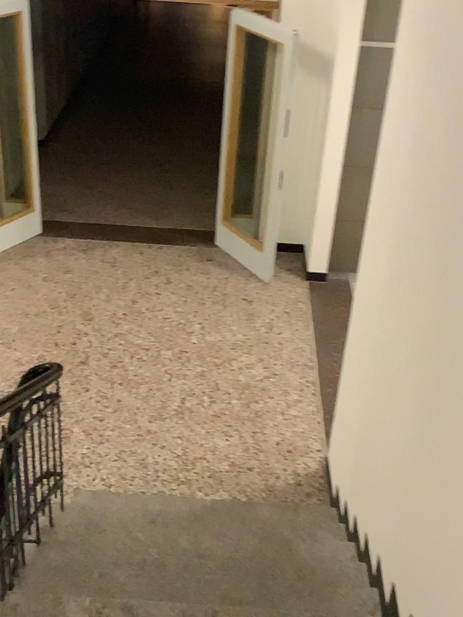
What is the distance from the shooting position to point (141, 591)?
3.66m

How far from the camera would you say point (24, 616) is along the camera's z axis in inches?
132

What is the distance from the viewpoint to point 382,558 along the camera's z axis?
3.72 meters

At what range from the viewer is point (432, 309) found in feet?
10.6

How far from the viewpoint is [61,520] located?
4510 mm

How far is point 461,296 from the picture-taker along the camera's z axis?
288cm

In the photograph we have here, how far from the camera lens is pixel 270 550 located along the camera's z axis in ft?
14.0

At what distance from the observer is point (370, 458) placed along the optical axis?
417cm

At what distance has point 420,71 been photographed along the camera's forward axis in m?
3.72
